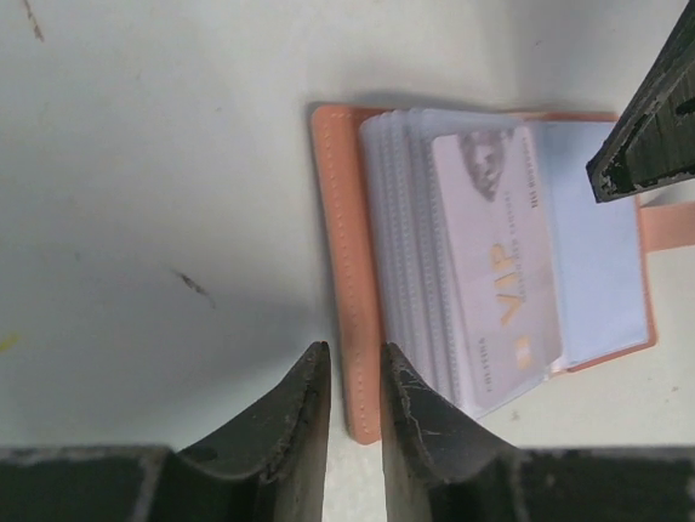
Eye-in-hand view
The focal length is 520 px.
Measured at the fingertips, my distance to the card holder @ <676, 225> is nineteen centimetres.
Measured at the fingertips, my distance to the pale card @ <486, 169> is seven centimetres.
